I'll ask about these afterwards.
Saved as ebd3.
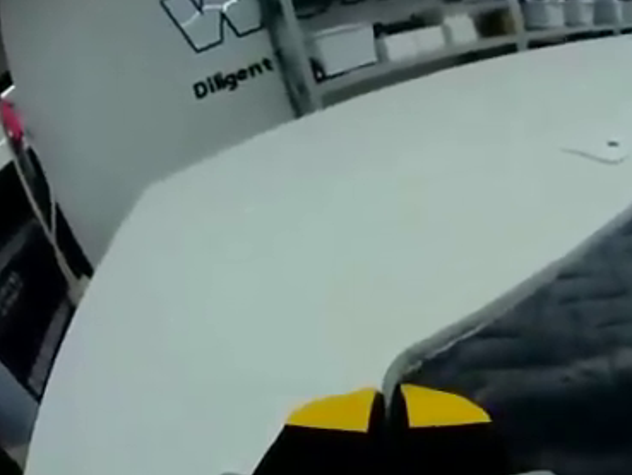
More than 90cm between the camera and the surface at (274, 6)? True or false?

True.

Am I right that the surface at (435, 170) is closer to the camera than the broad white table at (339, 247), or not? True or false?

False.

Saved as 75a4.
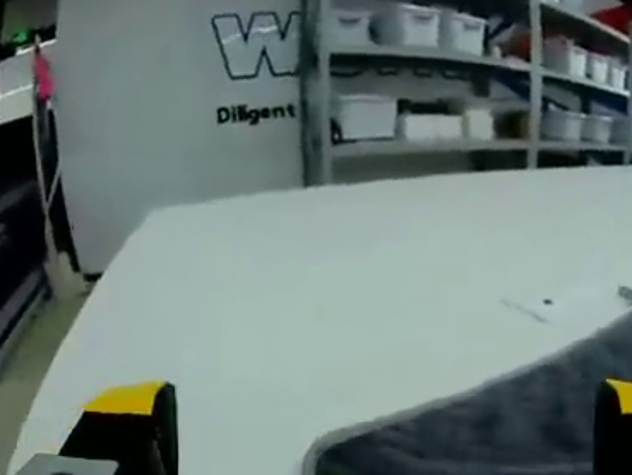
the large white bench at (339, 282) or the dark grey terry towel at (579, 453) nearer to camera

The dark grey terry towel.

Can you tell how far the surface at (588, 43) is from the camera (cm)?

~257.5cm.

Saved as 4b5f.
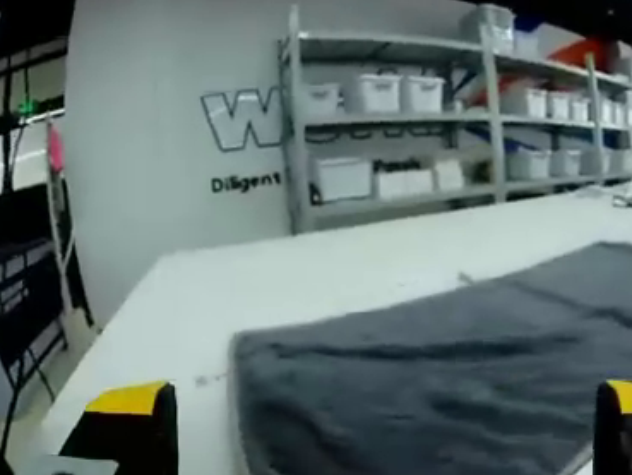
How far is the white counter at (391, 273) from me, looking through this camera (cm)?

~62.1cm.

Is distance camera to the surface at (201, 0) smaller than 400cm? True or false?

True.

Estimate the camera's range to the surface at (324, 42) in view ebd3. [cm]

~184.3cm.

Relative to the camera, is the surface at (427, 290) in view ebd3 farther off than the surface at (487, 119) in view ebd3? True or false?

False.

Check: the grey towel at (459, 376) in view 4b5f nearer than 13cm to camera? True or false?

False.

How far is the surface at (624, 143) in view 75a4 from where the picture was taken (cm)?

~252.3cm.

